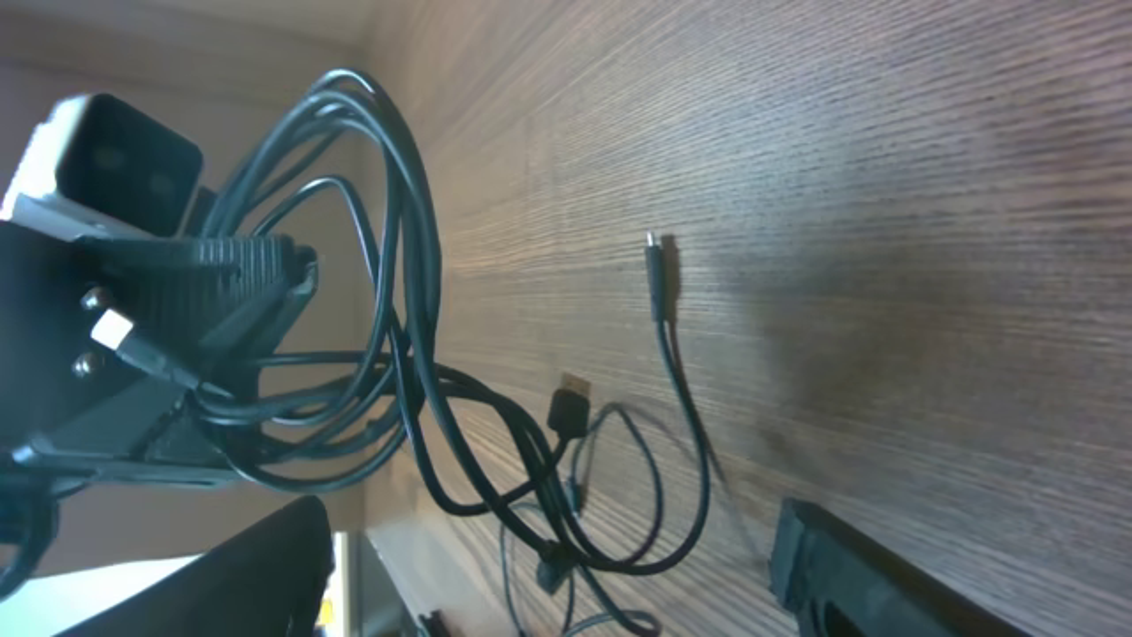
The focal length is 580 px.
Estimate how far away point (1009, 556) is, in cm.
14.6
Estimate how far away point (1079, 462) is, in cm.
13.3
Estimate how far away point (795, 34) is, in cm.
19.8
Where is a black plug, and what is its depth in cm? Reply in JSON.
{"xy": [568, 418], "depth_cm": 33.0}
